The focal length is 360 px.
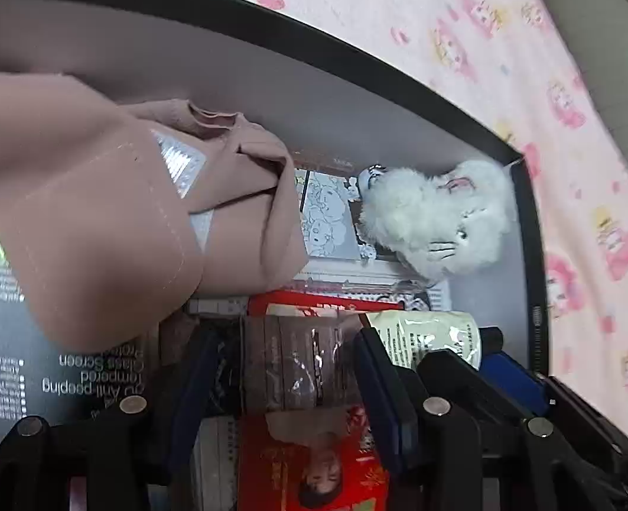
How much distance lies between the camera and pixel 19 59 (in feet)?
0.256

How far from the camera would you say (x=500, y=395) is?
0.343 ft

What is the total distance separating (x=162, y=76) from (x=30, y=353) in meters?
0.106

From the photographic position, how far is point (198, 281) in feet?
0.406

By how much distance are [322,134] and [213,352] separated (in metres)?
0.104

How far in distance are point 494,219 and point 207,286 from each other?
0.475 feet

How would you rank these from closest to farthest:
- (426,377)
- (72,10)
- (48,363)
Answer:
(72,10)
(48,363)
(426,377)

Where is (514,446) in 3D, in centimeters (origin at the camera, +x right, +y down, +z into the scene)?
(4.8, 4.5, 6.8)

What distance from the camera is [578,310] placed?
0.348 metres

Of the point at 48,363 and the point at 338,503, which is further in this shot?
the point at 338,503

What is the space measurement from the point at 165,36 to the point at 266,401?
127 mm

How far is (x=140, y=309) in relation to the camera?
0.112 metres

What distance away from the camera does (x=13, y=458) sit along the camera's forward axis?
0.046 m

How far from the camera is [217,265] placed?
0.128 metres

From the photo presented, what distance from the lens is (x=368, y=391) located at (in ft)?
0.325

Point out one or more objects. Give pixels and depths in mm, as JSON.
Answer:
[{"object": "black box", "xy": [226, 6], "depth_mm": 87}, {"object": "hand-cream tube", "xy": [303, 361], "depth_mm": 129}, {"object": "black screen-protector pack", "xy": [7, 361], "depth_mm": 85}, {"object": "brown cloth", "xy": [96, 219], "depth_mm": 103}, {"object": "red packet", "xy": [315, 497], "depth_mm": 145}, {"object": "white plush toy", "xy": [445, 213], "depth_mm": 162}]

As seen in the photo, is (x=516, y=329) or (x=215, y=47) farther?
(x=516, y=329)

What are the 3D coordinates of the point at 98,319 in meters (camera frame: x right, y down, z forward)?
(-0.070, 0.022, 0.103)
